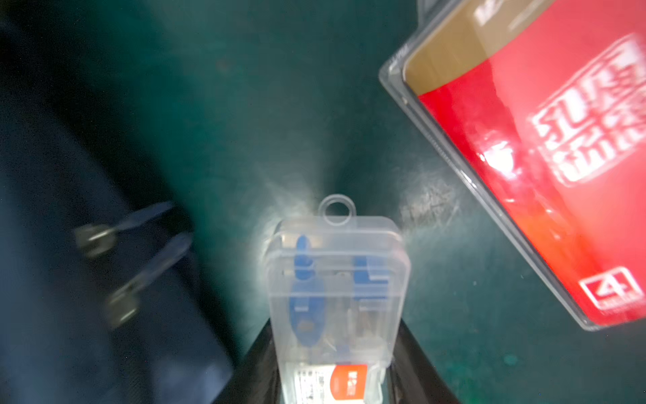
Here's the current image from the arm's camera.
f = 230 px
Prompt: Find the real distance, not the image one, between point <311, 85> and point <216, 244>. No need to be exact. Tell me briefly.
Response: Close to 104mm.

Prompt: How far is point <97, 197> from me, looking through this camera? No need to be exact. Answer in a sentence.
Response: Point <97, 197> sits about 102mm away.

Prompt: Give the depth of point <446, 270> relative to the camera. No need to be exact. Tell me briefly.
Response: Estimated at 125mm.

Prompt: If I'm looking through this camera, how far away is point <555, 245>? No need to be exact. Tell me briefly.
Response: Maybe 104mm.

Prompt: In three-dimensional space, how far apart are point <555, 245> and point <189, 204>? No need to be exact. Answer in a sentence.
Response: I get 186mm.

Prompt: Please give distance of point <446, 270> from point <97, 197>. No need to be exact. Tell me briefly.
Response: Around 175mm.

